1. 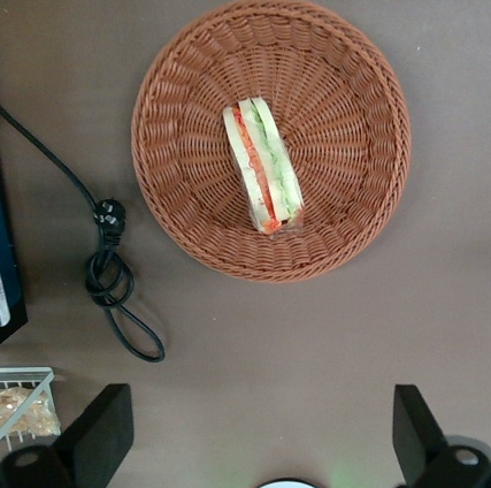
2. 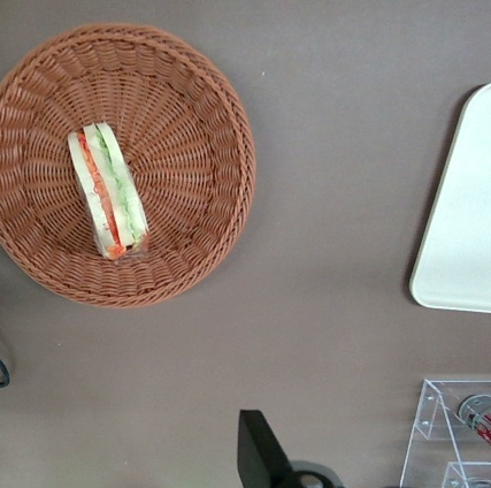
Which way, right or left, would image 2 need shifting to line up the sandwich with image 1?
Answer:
right
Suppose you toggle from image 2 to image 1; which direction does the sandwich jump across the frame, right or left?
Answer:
right
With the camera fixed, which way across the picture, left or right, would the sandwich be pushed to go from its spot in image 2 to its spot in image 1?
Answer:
right
